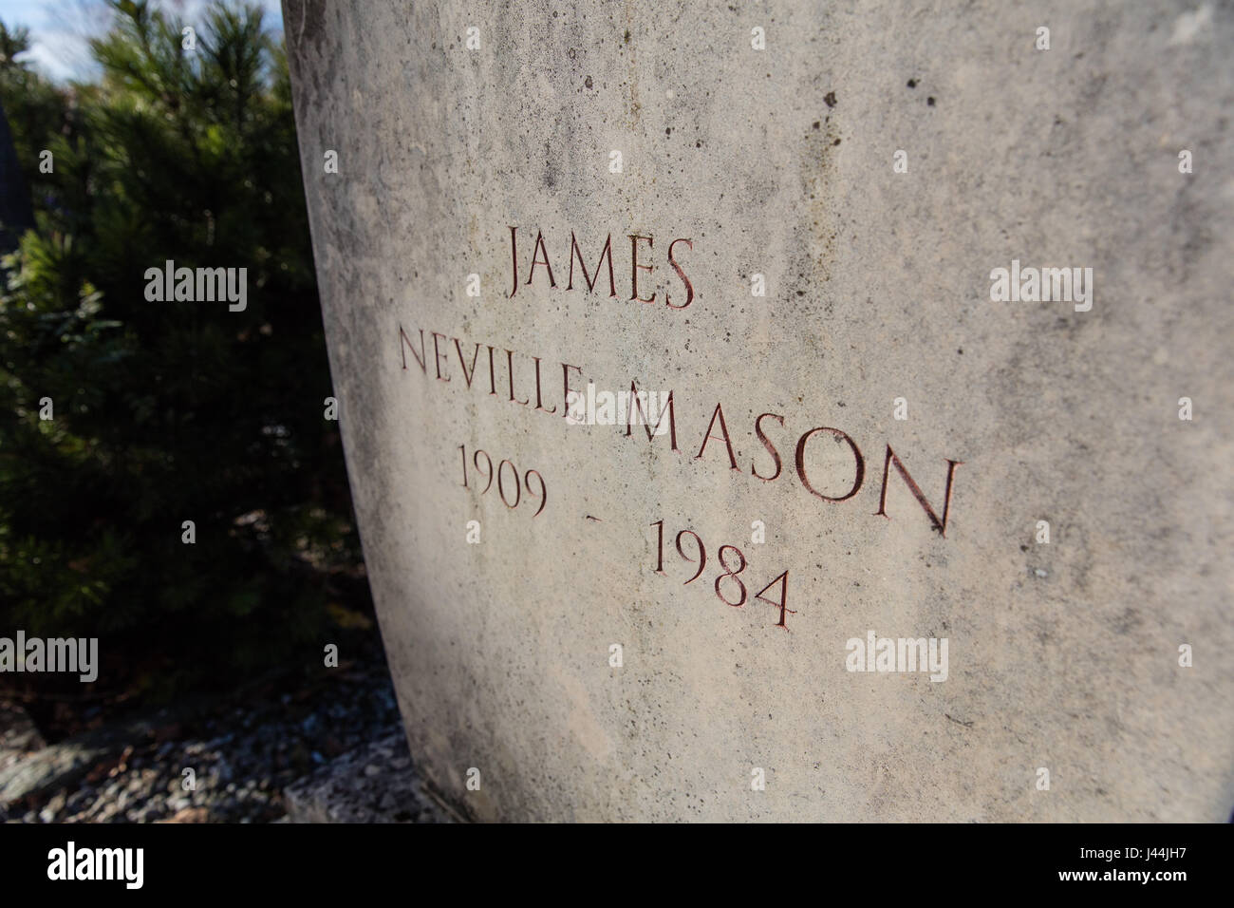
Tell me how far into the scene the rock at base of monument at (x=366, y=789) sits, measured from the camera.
1.47 metres
